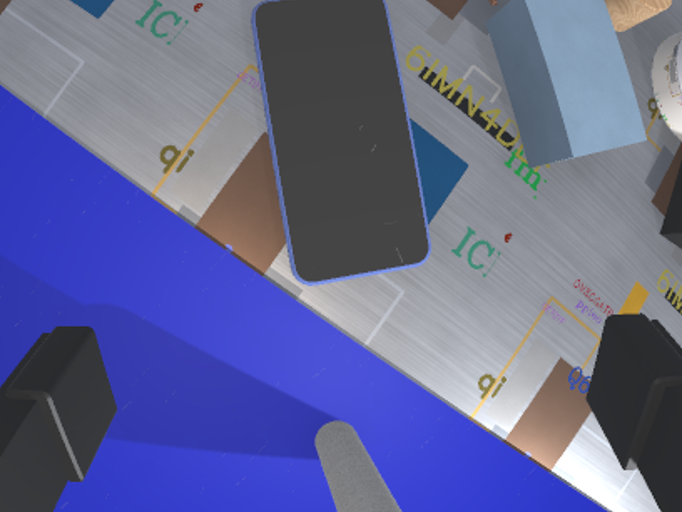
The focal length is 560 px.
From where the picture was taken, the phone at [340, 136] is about 11.2 inches away.
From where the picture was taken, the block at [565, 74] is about 10.3 inches away.
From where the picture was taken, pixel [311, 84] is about 11.1 inches away.
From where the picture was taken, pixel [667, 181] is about 12.9 inches away.
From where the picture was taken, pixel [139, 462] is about 41.3 inches away.
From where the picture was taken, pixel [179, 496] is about 41.9 inches away.
